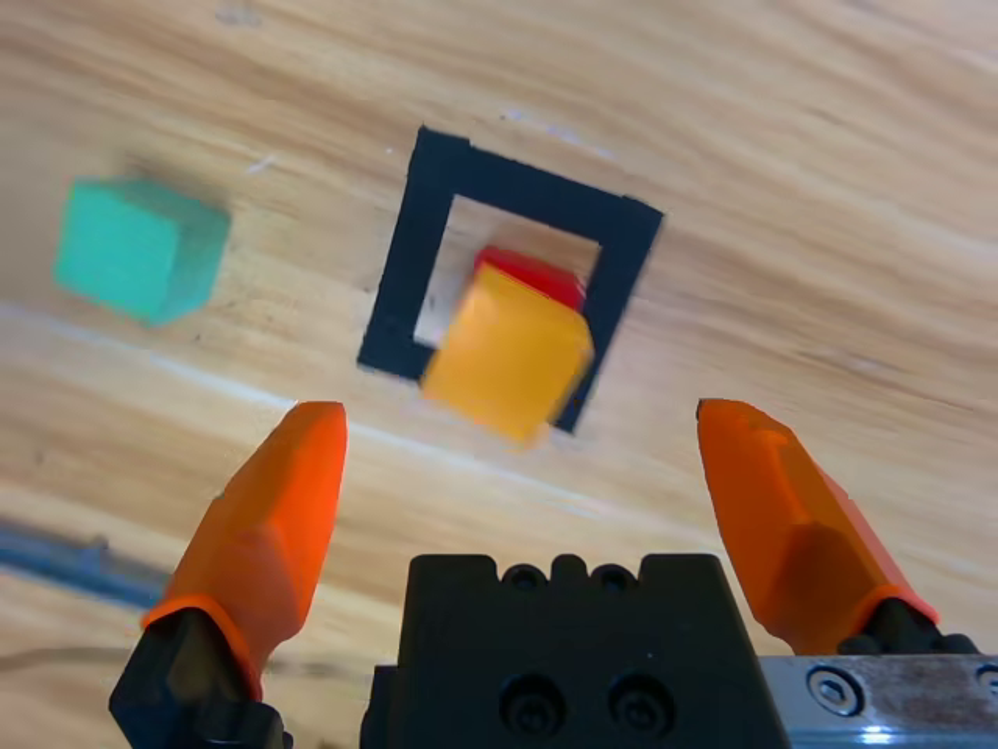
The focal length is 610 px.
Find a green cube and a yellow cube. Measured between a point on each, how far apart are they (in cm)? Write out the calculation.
Green cube: pixel (144, 245), depth ≈ 21.7 cm
Yellow cube: pixel (515, 354), depth ≈ 18.1 cm
Difference across the image ≈ 13.8 cm
Depth difference = 21.7 − 18.1 = 3.6 cm
Total distance = √(difference across the image² + depth difference²) = √(13.8² + 3.6²) = 14.3 cm
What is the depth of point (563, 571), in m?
0.082
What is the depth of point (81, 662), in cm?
33.5
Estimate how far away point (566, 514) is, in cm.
28.9
